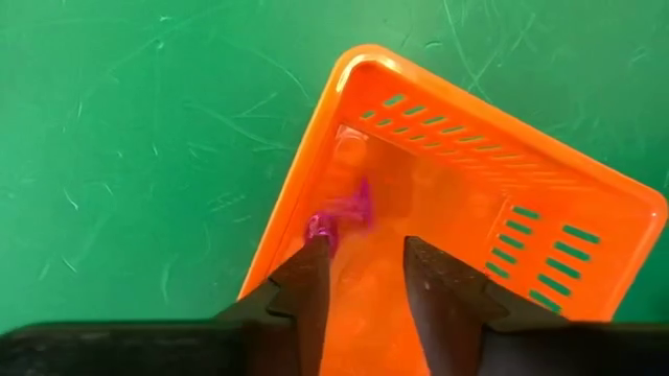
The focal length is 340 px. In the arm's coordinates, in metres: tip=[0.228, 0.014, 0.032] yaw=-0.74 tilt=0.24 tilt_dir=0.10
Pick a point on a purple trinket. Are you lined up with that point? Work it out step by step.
Purple trinket: at (362, 208)
Going straight down, the gripper lands at: (347, 221)
Offset right in the picture: about 0.007 m
Offset up in the picture: about 0.006 m
Picture right, in the arm's axes = (cos(yaw), sin(yaw)) = (cos(-0.74), sin(-0.74)) = (0.738, -0.674)
Picture up, in the arm's axes = (-sin(yaw), cos(yaw)) = (0.674, 0.738)
Move = offset right * picture right + offset up * picture up = 0.007 * (0.738, -0.674) + 0.006 * (0.674, 0.738) = (0.009, 0.000) m
New position = tip + move = (0.228, 0.014) + (0.009, 0.000) = (0.237, 0.014) m
Length of the move = sqrt(0.009^2 + 0.000^2) = 0.009 m
Lined up (within 0.02 m)? 0.009 < 0.02, so yes
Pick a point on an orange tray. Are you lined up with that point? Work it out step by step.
Orange tray: at (544, 193)
Going straight down, the gripper lands at: (347, 221)
Offset right in the picture: about 0.072 m
Offset up in the picture: about 0.014 m
Picture right, in the arm's axes = (cos(yaw), sin(yaw)) = (cos(-0.74), sin(-0.74)) = (0.738, -0.674)
Picture up, in the arm's axes = (-sin(yaw), cos(yaw)) = (0.674, 0.738)
Move = offset right * picture right + offset up * picture up = 0.072 * (0.738, -0.674) + 0.014 * (0.674, 0.738) = (0.063, -0.038) m
New position = tip + move = (0.228, 0.014) + (0.063, -0.038) = (0.291, -0.024) m
Length of the move = sqrt(0.063^2 + (-0.038)^2) = 0.074 m
Lined up (within 0.02 m)? 0.074 >= 0.02, so no
